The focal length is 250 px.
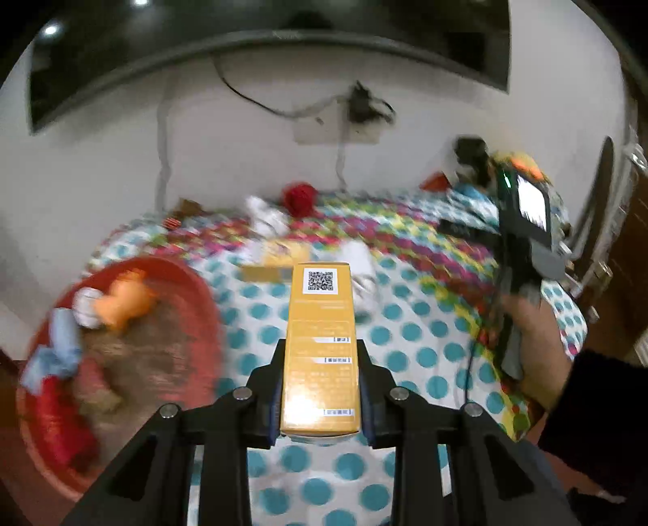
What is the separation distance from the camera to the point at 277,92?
34.3 cm

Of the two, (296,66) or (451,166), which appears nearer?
(296,66)

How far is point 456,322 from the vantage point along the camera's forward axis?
0.26 metres

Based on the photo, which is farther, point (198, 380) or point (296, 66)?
point (296, 66)

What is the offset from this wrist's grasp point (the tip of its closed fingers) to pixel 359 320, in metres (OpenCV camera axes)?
(0.043, 0.010, 0.137)

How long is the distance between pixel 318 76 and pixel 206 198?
0.32 m

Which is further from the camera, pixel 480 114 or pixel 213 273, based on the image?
pixel 480 114

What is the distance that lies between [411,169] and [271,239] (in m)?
0.39

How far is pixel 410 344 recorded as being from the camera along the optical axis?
243 millimetres

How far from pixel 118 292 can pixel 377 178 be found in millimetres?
524

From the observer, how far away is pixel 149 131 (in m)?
0.32

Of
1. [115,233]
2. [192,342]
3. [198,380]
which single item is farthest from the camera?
[115,233]

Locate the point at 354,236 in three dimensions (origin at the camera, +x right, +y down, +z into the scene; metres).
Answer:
(0.054, -0.069, 0.389)

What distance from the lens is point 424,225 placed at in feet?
1.39

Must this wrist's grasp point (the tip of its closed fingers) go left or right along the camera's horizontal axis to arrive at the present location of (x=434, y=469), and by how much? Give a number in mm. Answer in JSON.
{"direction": "right", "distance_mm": 28}

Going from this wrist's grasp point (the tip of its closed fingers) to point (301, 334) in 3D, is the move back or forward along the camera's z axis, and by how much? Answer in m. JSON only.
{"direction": "back", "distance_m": 0.031}

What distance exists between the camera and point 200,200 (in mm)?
447

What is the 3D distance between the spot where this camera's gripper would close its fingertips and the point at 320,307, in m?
0.03

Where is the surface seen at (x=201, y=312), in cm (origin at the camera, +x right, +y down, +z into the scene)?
(-13.5, 3.7, 26.0)

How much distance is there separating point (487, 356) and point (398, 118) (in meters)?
0.47

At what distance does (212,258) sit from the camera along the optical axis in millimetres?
344

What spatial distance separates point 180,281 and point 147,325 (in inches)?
2.86

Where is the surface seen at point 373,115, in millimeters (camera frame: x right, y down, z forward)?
(101, -311, 391)

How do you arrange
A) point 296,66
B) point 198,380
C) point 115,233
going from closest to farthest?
point 198,380, point 296,66, point 115,233

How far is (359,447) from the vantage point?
168 mm

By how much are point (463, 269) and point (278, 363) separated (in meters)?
0.34

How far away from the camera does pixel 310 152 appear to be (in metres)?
0.44
